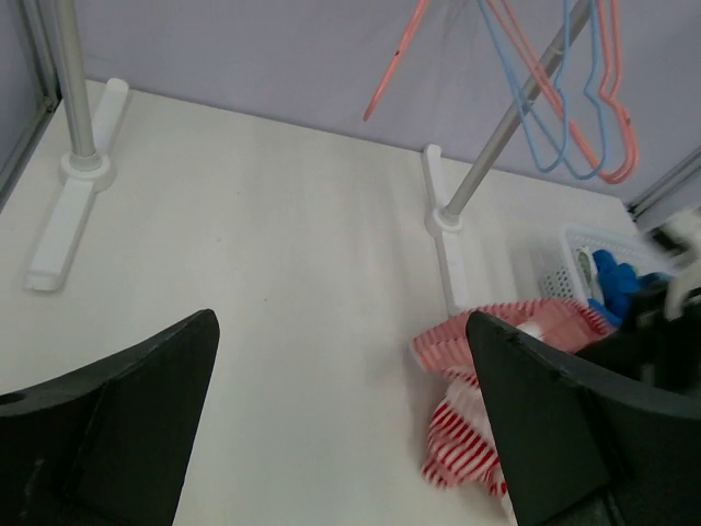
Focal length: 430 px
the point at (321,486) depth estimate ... 0.44 meters.
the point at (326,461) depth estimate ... 0.45 meters.
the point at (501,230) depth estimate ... 0.76 meters.
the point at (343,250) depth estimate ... 0.62 meters.
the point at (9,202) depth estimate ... 0.50 meters.
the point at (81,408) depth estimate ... 0.07 meters.
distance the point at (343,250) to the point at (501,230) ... 0.32 meters.
